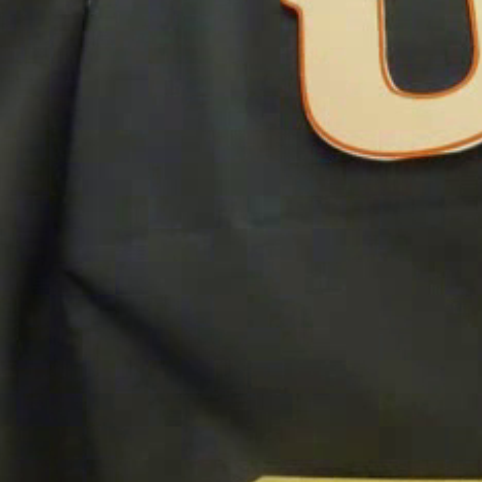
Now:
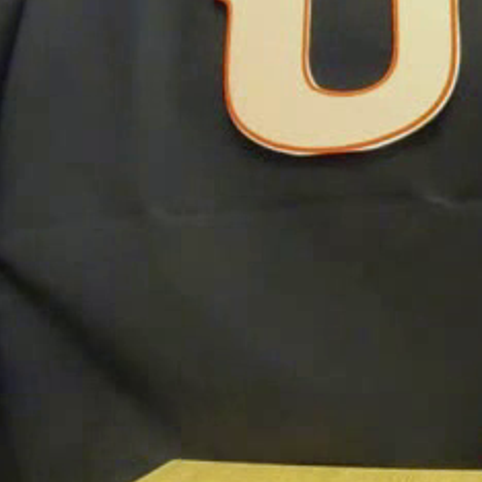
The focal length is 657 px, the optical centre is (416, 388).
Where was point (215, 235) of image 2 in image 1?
[303, 245]
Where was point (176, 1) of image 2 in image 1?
[242, 9]
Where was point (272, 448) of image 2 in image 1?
[370, 461]
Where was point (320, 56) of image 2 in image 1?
[398, 59]
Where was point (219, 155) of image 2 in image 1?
[300, 163]
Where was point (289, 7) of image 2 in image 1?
[361, 11]
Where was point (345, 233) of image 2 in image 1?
[438, 238]
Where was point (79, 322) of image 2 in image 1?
[165, 337]
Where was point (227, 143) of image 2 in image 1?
[308, 150]
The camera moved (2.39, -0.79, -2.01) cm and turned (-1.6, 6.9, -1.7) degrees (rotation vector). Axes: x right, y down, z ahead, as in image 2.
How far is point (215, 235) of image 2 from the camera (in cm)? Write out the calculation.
In image 1: (303, 245)
Lens distortion: too large to triangulate
Estimated depth ≈ 66.0 cm
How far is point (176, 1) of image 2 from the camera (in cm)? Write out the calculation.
In image 1: (242, 9)
Lens distortion: too large to triangulate
Estimated depth ≈ 61.6 cm
